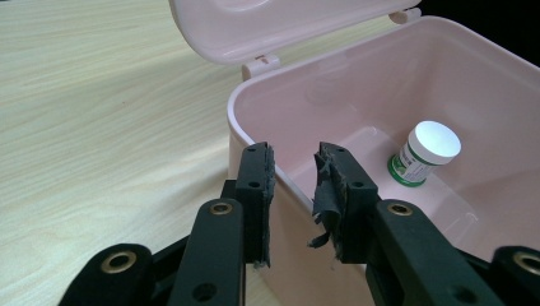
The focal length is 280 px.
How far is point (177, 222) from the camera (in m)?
0.22
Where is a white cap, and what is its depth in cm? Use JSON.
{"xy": [433, 142], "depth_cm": 23.7}
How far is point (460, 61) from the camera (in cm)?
22.7
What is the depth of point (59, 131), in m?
0.25
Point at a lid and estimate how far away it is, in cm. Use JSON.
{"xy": [233, 29], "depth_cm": 13.7}
